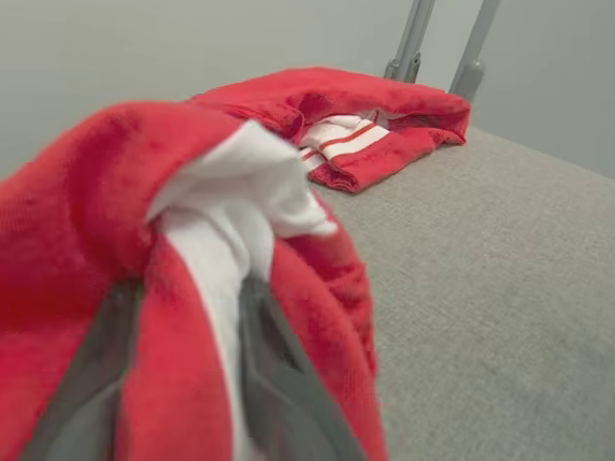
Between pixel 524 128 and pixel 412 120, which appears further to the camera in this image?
pixel 524 128

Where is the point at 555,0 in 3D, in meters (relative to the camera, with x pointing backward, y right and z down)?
(-0.900, 0.375, -0.353)

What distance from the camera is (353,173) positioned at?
34.3 cm

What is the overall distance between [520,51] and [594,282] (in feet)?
2.375

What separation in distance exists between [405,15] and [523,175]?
81.9 centimetres

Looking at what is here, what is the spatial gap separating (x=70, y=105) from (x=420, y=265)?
50.2 cm

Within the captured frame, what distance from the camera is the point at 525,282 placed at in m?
0.306

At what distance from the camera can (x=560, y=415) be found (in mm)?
230

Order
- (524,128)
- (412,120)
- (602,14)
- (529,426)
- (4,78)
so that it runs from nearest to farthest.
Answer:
(529,426) < (412,120) < (4,78) < (602,14) < (524,128)

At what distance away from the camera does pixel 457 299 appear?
0.278 m

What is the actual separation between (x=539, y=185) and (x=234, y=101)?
0.766 feet

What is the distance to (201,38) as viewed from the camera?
735 millimetres

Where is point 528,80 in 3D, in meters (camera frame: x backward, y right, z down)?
(-0.960, 0.359, -0.247)

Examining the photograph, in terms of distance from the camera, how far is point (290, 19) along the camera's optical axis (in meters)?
0.870

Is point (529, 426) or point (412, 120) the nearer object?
point (529, 426)

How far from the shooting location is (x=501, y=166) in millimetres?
445

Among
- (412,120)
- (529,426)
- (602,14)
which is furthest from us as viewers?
(602,14)

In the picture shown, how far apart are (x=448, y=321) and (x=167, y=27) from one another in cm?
57.6

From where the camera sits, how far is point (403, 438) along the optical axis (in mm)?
197

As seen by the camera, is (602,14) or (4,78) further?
(602,14)

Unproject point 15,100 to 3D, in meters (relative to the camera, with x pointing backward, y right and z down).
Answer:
(-0.552, -0.326, -0.149)

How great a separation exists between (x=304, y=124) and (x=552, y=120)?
731mm

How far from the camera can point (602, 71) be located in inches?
35.18
